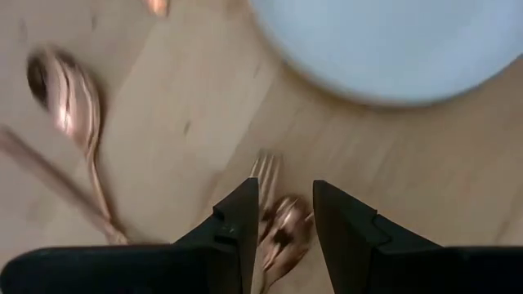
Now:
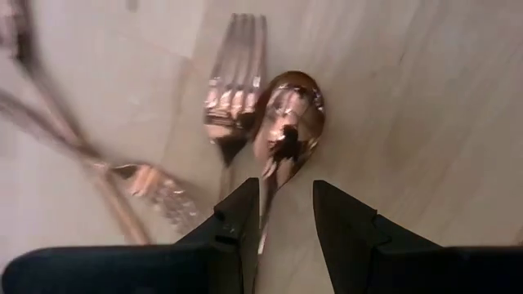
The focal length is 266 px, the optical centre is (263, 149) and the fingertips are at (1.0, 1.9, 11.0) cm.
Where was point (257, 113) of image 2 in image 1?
[272, 212]
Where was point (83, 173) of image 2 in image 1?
[104, 243]
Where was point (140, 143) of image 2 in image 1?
[163, 226]
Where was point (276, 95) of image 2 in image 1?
[283, 205]
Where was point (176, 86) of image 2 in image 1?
[206, 188]
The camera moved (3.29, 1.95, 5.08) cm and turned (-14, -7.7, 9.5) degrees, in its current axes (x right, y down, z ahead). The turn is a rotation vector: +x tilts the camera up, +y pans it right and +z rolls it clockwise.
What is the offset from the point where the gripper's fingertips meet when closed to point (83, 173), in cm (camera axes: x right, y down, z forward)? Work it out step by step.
In image 1: (104, 243)
Lens distortion: small
With the camera's turn undone = (104, 243) rotated by (14, 7.7, -9.5) degrees = (167, 190)
Shift in x = 167 - 83 = 84 px
Pixels from centre = 167 - 263 = -96 px
Depth = (focal length * move right - pixels from centre * move ahead) / shift = (266 * 3.29 - (-96) * 5.08) / 84 = (875.14 - (-487.68)) / 84 = 1362.82 / 84 = 16.2 cm
Right of the camera = (x - centre x) * depth / focal length = (83 - 263) * 16.2 / 266 = -11.0 cm
Down from the camera = (y - centre y) * depth / focal length = (173 - 149) * 16.2 / 266 = 1.5 cm
From the fingertips = (right, down, depth) - fingertips = (-11.0, 1.5, 16.2) - (1.0, 1.9, 11.0) = (-12.0, -0.4, 5.2) cm
Between the fingers? no
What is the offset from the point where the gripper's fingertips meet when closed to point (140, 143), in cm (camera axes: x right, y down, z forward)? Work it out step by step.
In image 1: (163, 226)
Lens distortion: small
With the camera's turn undone = (163, 226) rotated by (14, 7.7, -9.5) degrees = (213, 169)
Shift in x = 213 - 140 = 73 px
Pixels from centre = 213 - 263 = -50 px
Depth = (focal length * move right - pixels from centre * move ahead) / shift = (266 * 3.29 - (-50) * 5.08) / 73 = (875.14 - (-254)) / 73 = 1129.14 / 73 = 15.5 cm
Right of the camera = (x - centre x) * depth / focal length = (140 - 263) * 15.5 / 266 = -7.2 cm
Down from the camera = (y - centre y) * depth / focal length = (143 - 149) * 15.5 / 266 = -0.3 cm
From the fingertips = (right, down, depth) - fingertips = (-7.2, -0.3, 15.5) - (1.0, 1.9, 11.0) = (-8.2, -2.2, 4.5) cm
Between the fingers? no
